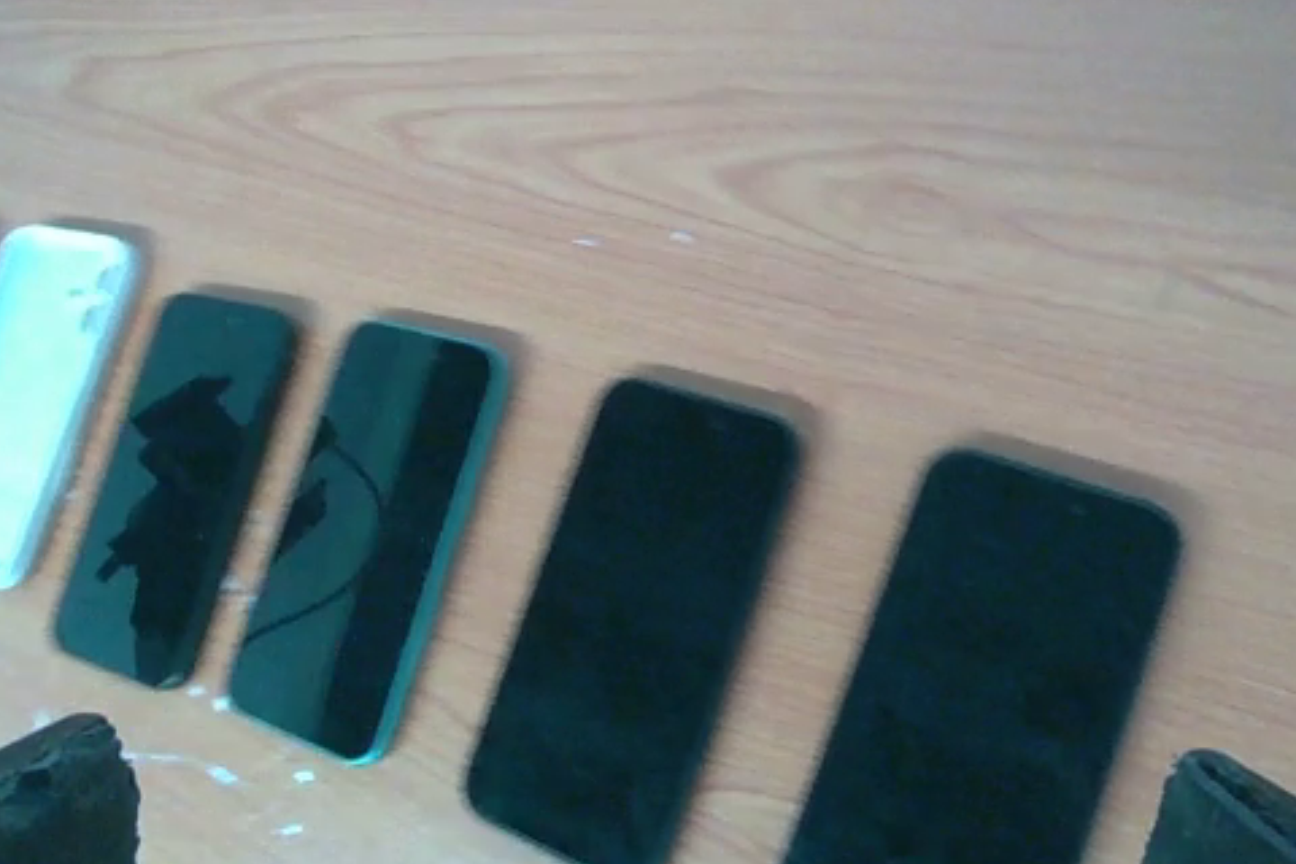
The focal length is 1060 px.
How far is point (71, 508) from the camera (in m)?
0.42
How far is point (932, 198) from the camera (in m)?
0.33
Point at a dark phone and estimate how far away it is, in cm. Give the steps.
Location: (195, 430)
Opposite edges: (115, 670), (237, 303)
Size in pixels = sqrt((237 - 115)^2 + (670 - 303)^2) = 387 px
Physical size: about 14.5 cm
Depth = focal length * physical size / size in pixels = 1060 * 14.5 / 387 = 39.7 cm
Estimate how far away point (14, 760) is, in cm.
7.8
